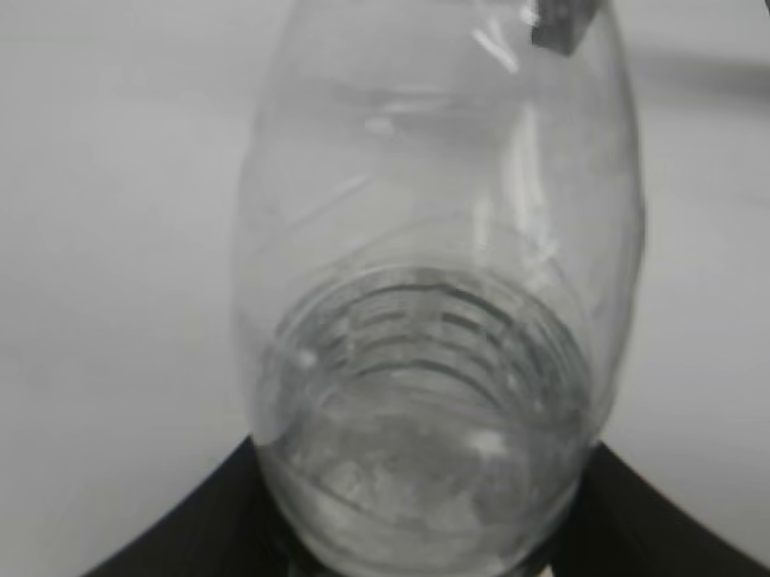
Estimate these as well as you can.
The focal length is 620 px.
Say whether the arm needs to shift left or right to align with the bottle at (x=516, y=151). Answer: right
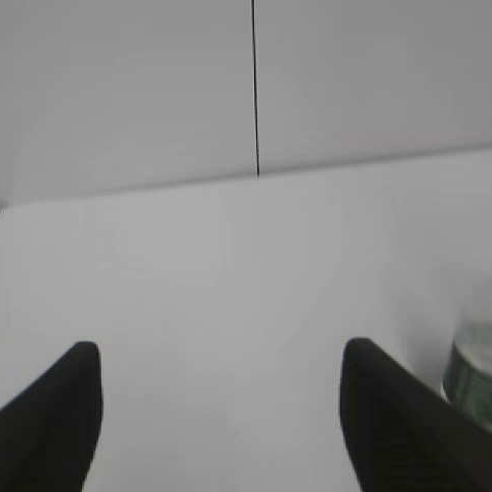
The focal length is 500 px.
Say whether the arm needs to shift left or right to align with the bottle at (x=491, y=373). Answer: right
